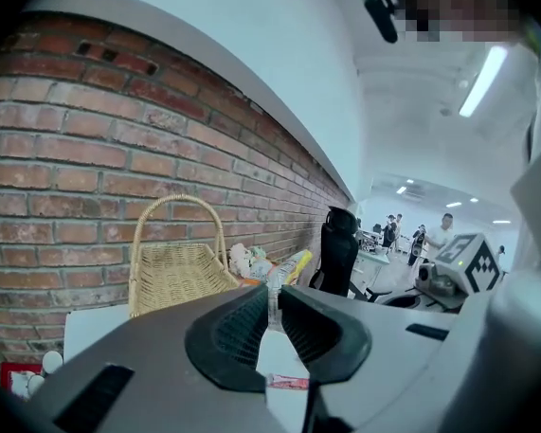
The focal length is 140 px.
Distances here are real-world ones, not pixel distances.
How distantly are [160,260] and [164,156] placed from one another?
25.0 cm

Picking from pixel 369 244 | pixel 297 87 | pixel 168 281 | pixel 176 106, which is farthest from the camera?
pixel 369 244

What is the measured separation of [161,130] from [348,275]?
1.122 meters

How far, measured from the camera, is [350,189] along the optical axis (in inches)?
62.78

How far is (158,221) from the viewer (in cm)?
32.3

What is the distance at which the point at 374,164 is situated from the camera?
2.292 meters

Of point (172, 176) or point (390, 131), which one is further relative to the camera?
point (390, 131)

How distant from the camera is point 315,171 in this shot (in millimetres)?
1003

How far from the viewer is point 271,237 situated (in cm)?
76.1

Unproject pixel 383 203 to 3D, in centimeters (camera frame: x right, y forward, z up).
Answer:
(426.3, 456.4, 50.7)

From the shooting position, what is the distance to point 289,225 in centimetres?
88.7

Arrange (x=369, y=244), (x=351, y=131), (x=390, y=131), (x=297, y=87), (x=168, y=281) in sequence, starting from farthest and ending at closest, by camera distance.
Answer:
(x=390, y=131) > (x=369, y=244) > (x=351, y=131) > (x=297, y=87) > (x=168, y=281)

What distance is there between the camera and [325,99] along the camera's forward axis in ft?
1.895

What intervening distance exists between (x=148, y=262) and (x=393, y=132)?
3.602 m

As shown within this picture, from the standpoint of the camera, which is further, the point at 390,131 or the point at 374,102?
the point at 390,131

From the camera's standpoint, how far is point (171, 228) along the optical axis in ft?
1.171

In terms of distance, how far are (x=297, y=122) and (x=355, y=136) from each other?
4.049 feet

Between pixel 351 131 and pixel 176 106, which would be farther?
pixel 351 131

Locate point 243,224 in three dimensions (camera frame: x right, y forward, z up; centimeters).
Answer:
(-10.9, 57.9, -3.1)

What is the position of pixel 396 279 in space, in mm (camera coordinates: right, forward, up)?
(2769, 2375, -1378)

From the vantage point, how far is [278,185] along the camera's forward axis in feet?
2.277

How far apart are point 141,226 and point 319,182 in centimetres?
115.8

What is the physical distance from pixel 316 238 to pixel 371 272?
2.121 metres
